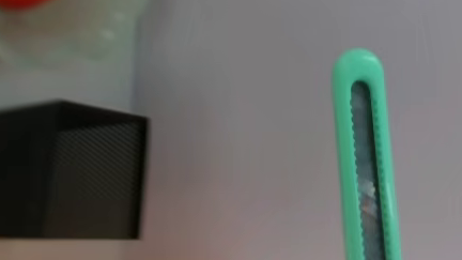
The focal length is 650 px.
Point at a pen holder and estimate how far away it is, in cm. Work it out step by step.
Position in the image: (36, 170)
Opposite edges: (34, 237), (36, 105)
Apparent span = √((36 − 34)² + (237 − 105)²) = 132 px
Actual span ≈ 6.7 cm
Distance from the camera = focal length × actual span / apparent span = 650 × 6.7 / 132 = 33.0 cm
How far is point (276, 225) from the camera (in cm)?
43.1
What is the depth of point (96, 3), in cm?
48.0
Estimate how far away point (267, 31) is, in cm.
47.1
